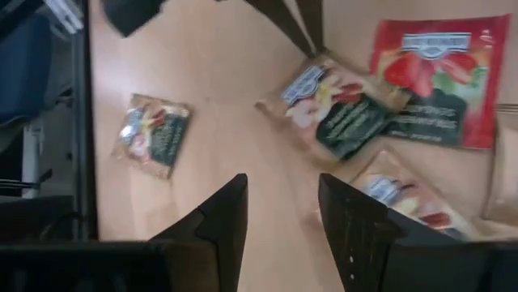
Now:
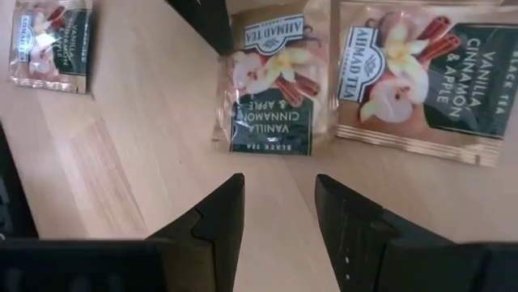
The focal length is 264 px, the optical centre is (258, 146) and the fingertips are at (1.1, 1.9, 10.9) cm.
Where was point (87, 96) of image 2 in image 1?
[166, 182]
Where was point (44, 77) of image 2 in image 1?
[138, 158]
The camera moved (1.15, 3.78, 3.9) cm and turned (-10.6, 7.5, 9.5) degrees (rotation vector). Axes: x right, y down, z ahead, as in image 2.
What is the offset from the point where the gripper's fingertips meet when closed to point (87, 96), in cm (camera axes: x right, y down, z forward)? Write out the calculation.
Match in image 1: (166, 182)
Lens distortion: small
Without the rotation = (166, 182) rotated by (10.6, -7.5, -9.5) degrees = (130, 152)
Parallax in y = 152 − 96 = 56 px
Pixels from centre = 152 − 146 = 6 px
Depth = (focal length × move down − pixels from centre × move ahead) ÷ parallax = (264 × 3.78 − 6 × 3.9) ÷ 56 = (997.92 − 23.4) ÷ 56 = 974.52 ÷ 56 = 17.4 cm
Right of the camera = (x − centre x) × depth ÷ focal length = (87 − 258) × 17.4 ÷ 264 = -11.3 cm
Down from the camera = (y − centre y) × depth ÷ focal length = (96 − 146) × 17.4 ÷ 264 = -3.3 cm
From the fingertips = (right, down, depth) − fingertips = (-11.3, -3.3, 17.4) − (1.1, 1.9, 10.9) = (-12.4, -5.2, 6.5) cm
Between the fingers? no
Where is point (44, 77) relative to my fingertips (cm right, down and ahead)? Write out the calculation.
Match in image 1: (138, 158)
Lens distortion: small
Without the rotation = (138, 158) rotated by (10.6, -7.5, -9.5) degrees = (93, 132)
Parallax in y = 132 − 77 = 55 px
Pixels from centre = 132 − 146 = -14 px
Depth = (focal length × move down − pixels from centre × move ahead) ÷ parallax = (264 × 3.78 − (-14) × 3.9) ÷ 55 = (997.92 − (-54.6)) ÷ 55 = 1052.52 ÷ 55 = 19.1 cm
Right of the camera ≈ -15.7 cm
Down from the camera ≈ -5.0 cm
From the fingertips = (right, down, depth) − fingertips = (-15.7, -5.0, 19.1) − (1.1, 1.9, 10.9) = (-16.8, -6.9, 8.2) cm
Between the fingers? no
